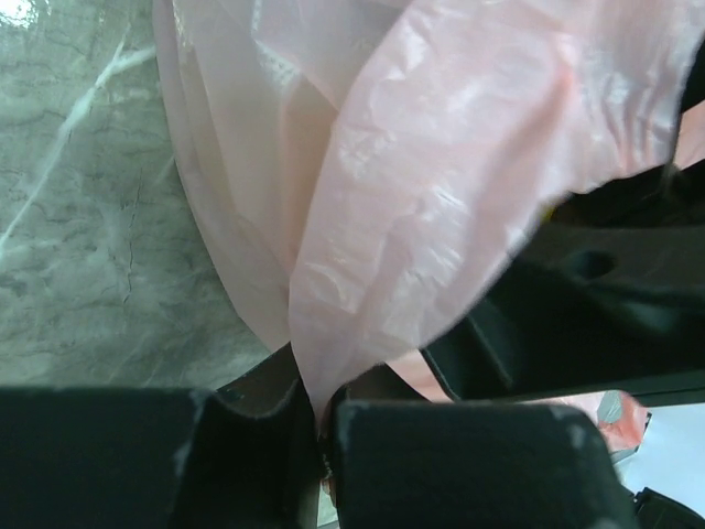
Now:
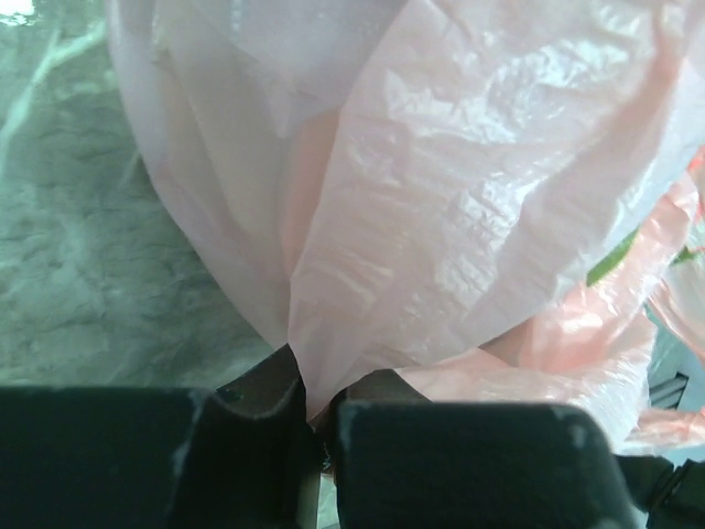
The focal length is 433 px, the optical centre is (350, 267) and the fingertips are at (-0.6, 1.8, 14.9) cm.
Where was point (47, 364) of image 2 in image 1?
[70, 340]
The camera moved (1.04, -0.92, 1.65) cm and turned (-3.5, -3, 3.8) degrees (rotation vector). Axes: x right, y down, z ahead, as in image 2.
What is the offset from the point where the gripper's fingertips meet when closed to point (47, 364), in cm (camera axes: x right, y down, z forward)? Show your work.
In image 1: (70, 340)
Lens distortion: small
Without the rotation = (70, 340) rotated by (3.5, 3, -3.8) degrees = (108, 328)
Disparity in x = 108 - 47 = 61 px
Pixels from centre = 108 - 350 = -242 px
Depth = (focal length * move right - pixels from centre * move ahead) / disparity = (433 * 1.04 - (-242) * 1.65) / 61 = (450.32 - (-399.3)) / 61 = 849.62 / 61 = 13.9 cm
Right of the camera ~ -9.9 cm
Down from the camera ~ 3.2 cm
From the fingertips = (right, down, depth) - fingertips = (-9.9, 3.2, 13.9) - (-0.6, 1.8, 14.9) = (-9.3, 1.4, -1.0) cm
Between the fingers? no
